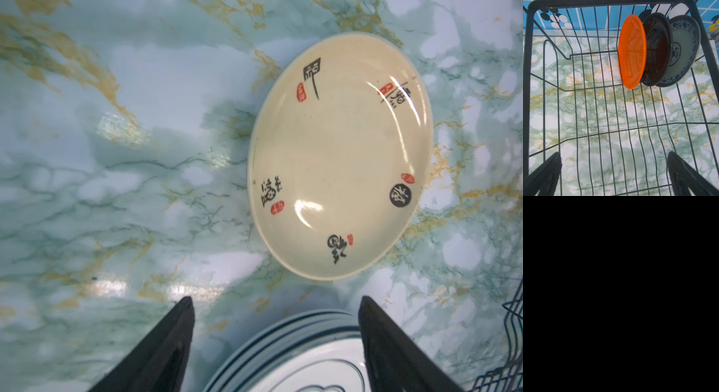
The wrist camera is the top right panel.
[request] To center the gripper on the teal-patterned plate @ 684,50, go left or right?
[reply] Easy: right.
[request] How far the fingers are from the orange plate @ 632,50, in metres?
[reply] Close to 0.233 m.
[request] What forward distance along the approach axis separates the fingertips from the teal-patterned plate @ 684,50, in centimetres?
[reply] The teal-patterned plate @ 684,50 is 18.9 cm ahead.
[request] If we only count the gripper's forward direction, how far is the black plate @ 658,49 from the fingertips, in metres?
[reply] About 0.201 m, forward only.
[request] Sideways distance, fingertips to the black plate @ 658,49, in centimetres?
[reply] Estimate: 10.2 cm right.
